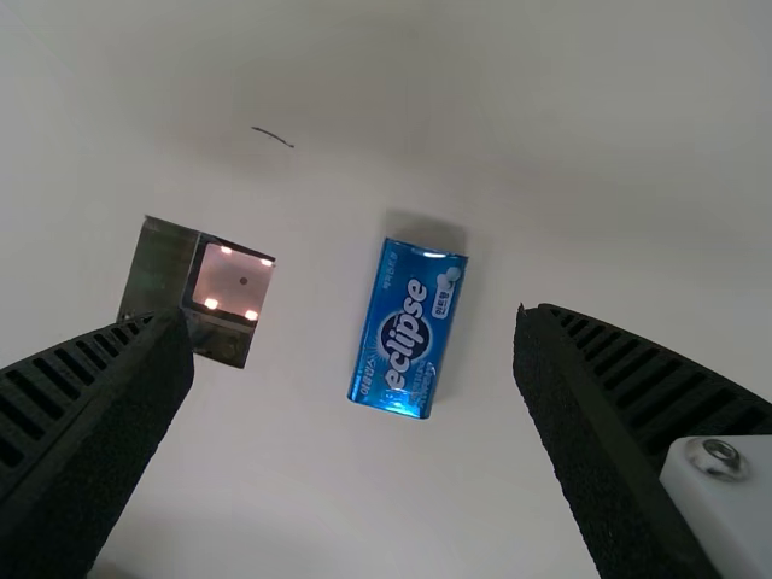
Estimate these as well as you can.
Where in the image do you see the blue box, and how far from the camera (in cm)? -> (409,329), 20.8 cm
